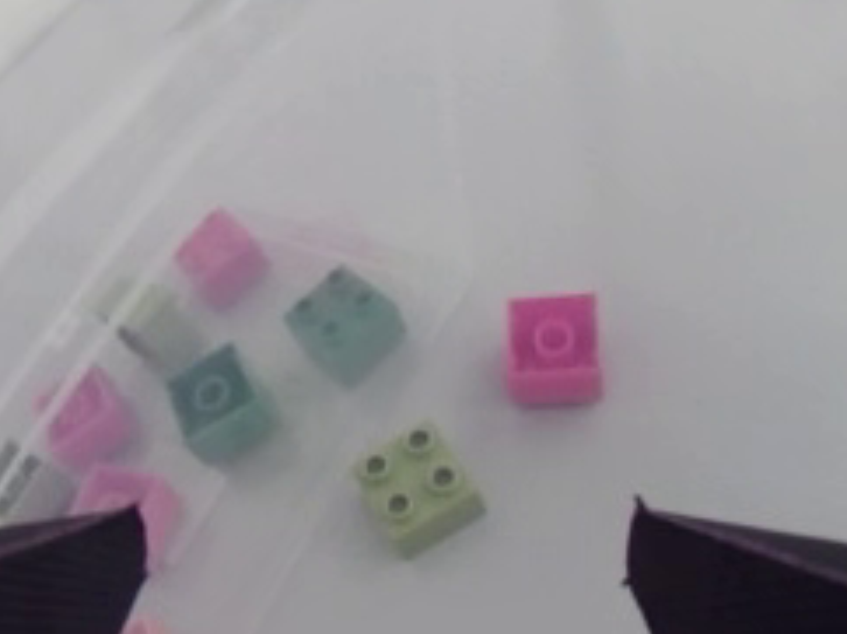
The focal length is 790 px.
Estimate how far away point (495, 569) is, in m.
0.240
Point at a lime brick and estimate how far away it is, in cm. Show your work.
Location: (421, 492)
Edge pixels: (387, 446), (442, 535)
Size in the image = √((442 - 387)² + (535 - 446)²) = 105 px
Real size ≈ 3.4 cm
Depth = focal length × real size / size in the image = 790 × 3.4 / 105 = 25.6 cm
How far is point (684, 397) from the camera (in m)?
0.255
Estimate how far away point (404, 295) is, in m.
0.312
